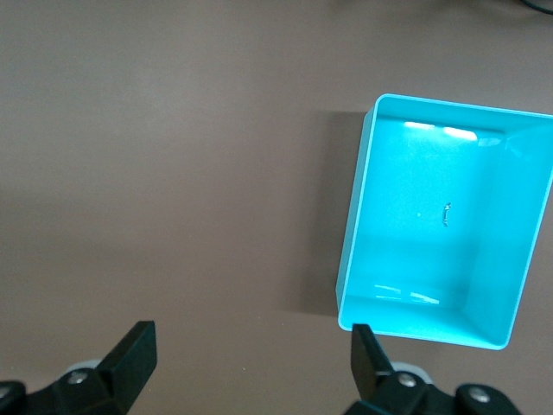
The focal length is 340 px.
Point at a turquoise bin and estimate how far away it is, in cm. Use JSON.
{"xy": [452, 183], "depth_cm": 53.0}
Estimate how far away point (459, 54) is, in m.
0.500
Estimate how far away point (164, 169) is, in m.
0.540
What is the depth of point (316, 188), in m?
0.539
